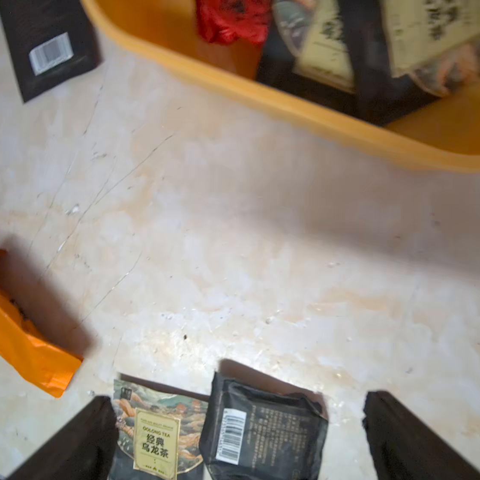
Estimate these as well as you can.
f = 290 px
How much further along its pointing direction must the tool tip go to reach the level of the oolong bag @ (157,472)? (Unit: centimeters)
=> In the pointing direction, the distance still to close between the jaws and the oolong bag @ (157,472) is 7.0 cm.
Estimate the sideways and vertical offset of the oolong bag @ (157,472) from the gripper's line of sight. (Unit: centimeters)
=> Lining up the fingers on the oolong bag @ (157,472) means moving them 6.5 cm left and 16.1 cm down.
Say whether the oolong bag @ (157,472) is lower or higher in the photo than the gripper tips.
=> In the photo, the oolong bag @ (157,472) appears lower than the gripper tips.
